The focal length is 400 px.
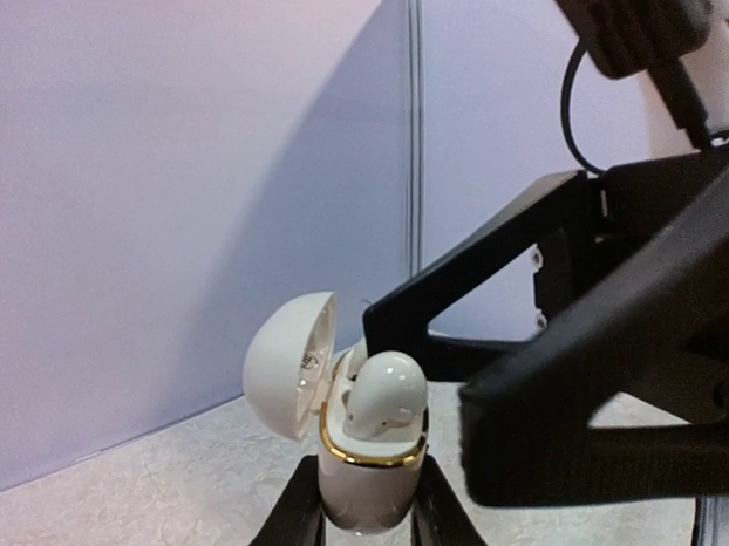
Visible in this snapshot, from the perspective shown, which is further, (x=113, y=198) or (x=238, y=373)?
(x=238, y=373)

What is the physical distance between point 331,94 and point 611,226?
0.716 metres

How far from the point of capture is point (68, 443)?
44.3 cm

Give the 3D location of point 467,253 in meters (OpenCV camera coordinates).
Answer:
(0.023, -0.004, 0.089)

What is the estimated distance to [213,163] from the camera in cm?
56.9

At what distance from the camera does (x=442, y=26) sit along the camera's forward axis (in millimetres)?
808

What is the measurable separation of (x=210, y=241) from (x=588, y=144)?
0.708 m

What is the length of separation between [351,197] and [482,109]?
35.1 centimetres

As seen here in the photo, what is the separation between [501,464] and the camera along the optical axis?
0.155ft

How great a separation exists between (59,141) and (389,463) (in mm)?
550

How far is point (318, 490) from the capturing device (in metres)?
0.080

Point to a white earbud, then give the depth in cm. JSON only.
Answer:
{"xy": [380, 396], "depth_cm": 7.2}

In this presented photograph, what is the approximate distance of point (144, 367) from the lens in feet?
1.754

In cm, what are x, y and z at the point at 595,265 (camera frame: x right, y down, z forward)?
(6.5, -0.2, 9.9)

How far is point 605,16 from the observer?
7.7 cm

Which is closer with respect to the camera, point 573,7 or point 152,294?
point 573,7

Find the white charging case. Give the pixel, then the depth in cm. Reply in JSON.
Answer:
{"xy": [368, 485], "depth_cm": 6.7}

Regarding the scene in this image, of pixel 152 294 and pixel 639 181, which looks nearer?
pixel 639 181

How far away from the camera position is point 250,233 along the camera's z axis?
2.113 feet
